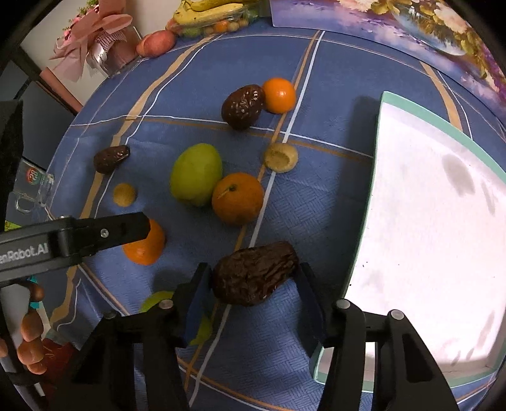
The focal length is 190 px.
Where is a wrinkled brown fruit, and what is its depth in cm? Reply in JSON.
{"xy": [246, 276], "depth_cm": 10.4}
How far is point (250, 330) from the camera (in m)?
0.12
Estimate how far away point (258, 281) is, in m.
0.10
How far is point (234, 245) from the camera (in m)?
0.14
